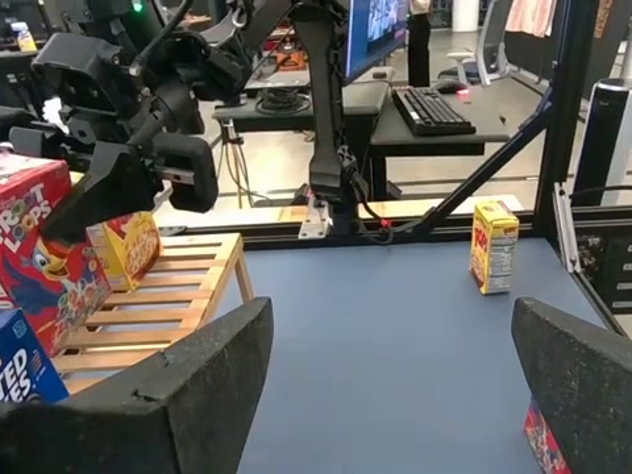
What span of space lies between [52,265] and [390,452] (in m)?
0.348

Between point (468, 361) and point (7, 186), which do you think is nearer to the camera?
point (7, 186)

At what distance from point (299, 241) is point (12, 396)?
593 millimetres

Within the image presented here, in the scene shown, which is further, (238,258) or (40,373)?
(238,258)

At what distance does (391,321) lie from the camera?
59.3cm

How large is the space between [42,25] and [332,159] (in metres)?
4.116

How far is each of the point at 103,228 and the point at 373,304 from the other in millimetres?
376

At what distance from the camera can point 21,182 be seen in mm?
269

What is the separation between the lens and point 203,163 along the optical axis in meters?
0.328

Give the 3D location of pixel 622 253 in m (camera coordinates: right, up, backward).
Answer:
(0.547, -0.029, -0.710)

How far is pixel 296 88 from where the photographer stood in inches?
47.47

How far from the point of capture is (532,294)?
0.604 metres

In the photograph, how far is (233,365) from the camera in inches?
3.25

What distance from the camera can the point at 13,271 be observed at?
271mm

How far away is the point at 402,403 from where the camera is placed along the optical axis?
476 mm

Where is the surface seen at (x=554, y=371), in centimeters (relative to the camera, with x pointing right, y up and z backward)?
(4.9, -2.8, -8.3)

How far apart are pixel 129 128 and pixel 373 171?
87.3 cm

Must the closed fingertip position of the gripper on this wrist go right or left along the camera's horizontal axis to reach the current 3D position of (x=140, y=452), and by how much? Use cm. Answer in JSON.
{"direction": "left", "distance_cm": 4.2}

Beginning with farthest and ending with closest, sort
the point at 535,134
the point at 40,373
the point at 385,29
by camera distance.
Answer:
the point at 385,29, the point at 535,134, the point at 40,373

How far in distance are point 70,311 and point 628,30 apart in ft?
14.888

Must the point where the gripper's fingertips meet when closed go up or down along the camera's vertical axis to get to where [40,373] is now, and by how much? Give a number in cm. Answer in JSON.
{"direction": "down", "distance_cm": 4.8}

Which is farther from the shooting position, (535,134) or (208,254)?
(535,134)

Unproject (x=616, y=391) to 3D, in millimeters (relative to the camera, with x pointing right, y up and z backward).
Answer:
(49, -26, -65)

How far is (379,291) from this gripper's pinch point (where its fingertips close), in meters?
0.556

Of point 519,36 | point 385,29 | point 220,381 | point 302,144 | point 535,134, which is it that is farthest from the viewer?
point 519,36

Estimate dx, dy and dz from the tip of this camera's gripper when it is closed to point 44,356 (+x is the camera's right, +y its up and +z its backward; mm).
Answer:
(-158, -41, -120)

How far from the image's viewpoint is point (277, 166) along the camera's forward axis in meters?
3.214
